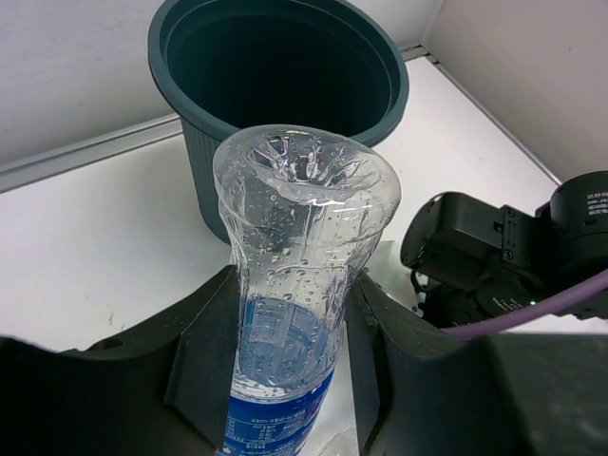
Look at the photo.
Depth comparison between the spot at pixel [484, 20] and the spot at pixel [144, 427]: which is farther?
a. the spot at pixel [484, 20]
b. the spot at pixel [144, 427]
a
Can you tell me whether the spot at pixel [307, 218] or the spot at pixel [126, 72] is closer to the camera?
a. the spot at pixel [126, 72]
b. the spot at pixel [307, 218]
b
how far away is the spot at pixel [45, 75] from the camera in this shot
a. 4.3 inches
b. 8.8 inches
c. 2.1 inches
d. 18.2 inches
d
The spot at pixel [298, 390] — depth?
a. 6.0 inches
b. 3.2 inches
c. 20.2 inches
d. 11.0 inches
a
At what distance from the camera does the spot at pixel [214, 436] appear?
a. 4.0 inches
b. 7.4 inches
a
